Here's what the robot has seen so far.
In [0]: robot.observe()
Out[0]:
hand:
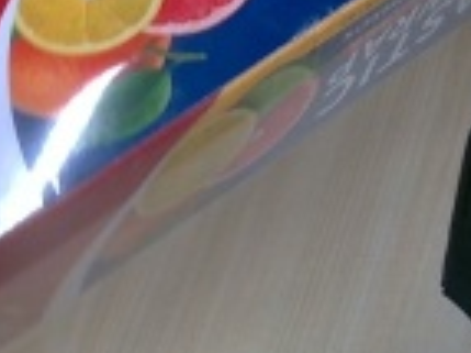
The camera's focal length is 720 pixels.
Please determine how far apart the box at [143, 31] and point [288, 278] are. 14.8 centimetres
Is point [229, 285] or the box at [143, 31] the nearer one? The box at [143, 31]
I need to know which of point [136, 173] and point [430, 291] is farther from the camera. Point [430, 291]
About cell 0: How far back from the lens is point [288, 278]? 26.7 centimetres
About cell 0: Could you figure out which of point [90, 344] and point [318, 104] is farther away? Point [90, 344]
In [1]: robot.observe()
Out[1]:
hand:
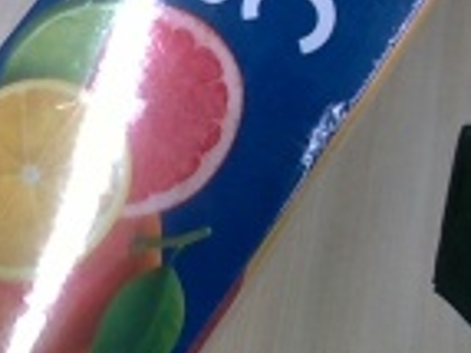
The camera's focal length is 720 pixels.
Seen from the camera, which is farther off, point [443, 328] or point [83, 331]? Point [443, 328]
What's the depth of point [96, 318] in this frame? 10.3 centimetres
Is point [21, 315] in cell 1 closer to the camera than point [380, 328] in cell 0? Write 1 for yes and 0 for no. 1
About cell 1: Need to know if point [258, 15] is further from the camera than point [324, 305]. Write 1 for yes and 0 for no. 0
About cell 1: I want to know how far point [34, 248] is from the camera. 10.4 centimetres
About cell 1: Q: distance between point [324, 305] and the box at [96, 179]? 15.0 centimetres
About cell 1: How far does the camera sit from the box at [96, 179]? 10.7 centimetres
